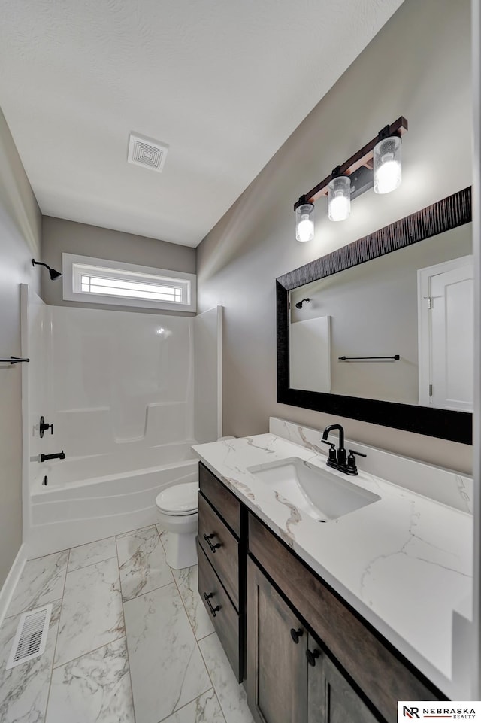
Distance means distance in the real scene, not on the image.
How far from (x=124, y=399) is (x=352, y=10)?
2902 millimetres

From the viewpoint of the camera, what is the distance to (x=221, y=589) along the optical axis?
3.84 ft

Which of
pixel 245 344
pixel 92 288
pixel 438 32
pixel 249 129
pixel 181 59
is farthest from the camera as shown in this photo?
pixel 92 288

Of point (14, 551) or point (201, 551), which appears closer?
point (201, 551)

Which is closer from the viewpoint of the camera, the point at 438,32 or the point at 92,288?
the point at 438,32

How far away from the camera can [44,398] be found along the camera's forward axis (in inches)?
90.5

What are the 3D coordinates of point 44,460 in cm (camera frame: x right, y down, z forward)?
(-146, 74, 209)

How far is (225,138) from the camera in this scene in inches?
64.2

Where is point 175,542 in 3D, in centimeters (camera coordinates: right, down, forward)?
(-41, 113, 176)

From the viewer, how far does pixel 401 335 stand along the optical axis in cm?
104

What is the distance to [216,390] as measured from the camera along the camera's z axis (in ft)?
8.14

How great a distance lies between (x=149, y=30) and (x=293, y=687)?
2287mm

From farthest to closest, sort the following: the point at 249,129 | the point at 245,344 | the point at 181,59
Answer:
1. the point at 245,344
2. the point at 249,129
3. the point at 181,59

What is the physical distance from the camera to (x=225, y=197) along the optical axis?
2.21m

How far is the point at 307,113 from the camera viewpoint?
1.46 m

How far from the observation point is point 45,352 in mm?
2430

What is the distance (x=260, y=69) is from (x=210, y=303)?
172 cm

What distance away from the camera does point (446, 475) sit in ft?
2.93

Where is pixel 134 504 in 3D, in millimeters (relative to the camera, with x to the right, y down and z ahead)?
(-828, 1112, 2182)

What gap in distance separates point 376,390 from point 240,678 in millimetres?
1212

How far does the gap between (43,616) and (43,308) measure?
207 centimetres

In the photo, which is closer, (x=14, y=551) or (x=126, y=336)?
(x=14, y=551)

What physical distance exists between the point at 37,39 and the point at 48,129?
505 millimetres
